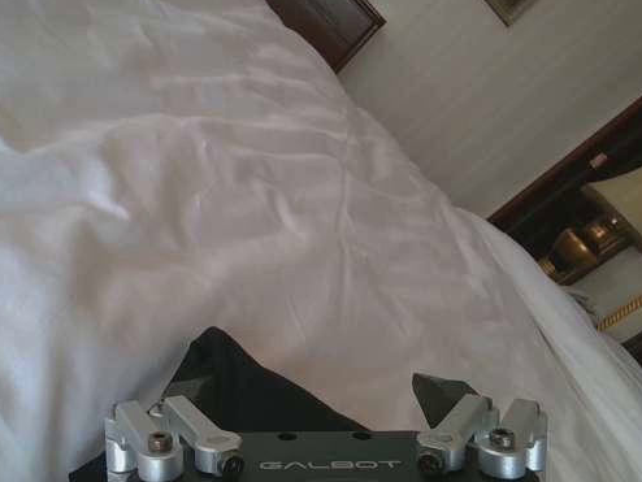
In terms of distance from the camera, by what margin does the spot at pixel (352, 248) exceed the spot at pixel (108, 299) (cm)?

31.0

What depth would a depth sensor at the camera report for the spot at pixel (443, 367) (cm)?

51.4

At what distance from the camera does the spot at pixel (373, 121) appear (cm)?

149.7

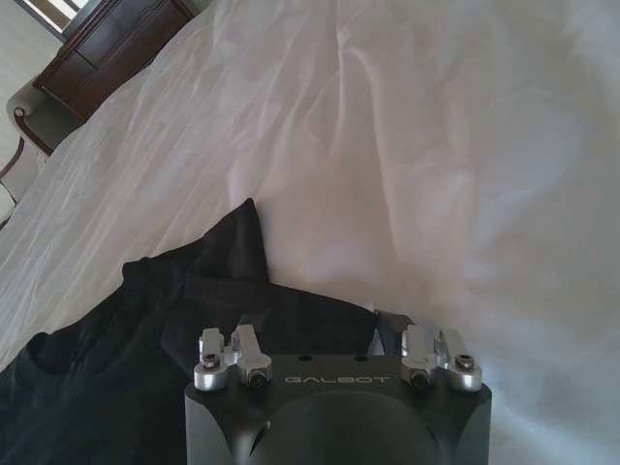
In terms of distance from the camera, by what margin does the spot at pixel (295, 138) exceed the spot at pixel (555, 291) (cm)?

18.9

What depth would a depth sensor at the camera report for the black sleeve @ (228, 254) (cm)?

31.0

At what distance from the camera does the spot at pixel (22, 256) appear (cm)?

79.1

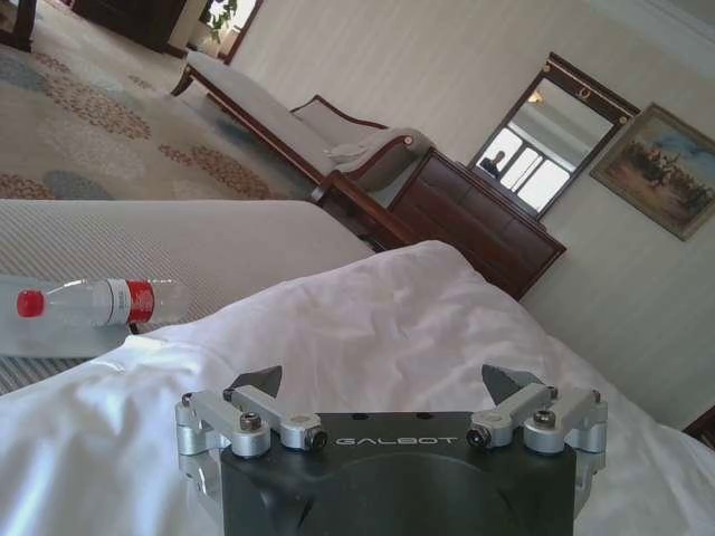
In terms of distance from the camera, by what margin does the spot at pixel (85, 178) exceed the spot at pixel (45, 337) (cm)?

120.1

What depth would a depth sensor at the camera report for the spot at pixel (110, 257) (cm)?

74.2

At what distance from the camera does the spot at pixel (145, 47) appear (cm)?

404.6

